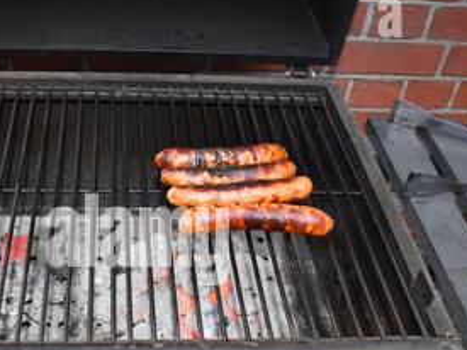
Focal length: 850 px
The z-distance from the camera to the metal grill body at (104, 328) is 83.3 cm.
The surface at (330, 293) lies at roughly 84.8 cm from the camera.
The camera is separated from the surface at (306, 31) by 97.1 cm.
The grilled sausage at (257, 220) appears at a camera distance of 81.7 cm.
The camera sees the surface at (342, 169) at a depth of 88.5 cm.
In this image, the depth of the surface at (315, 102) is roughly 95.1 cm.
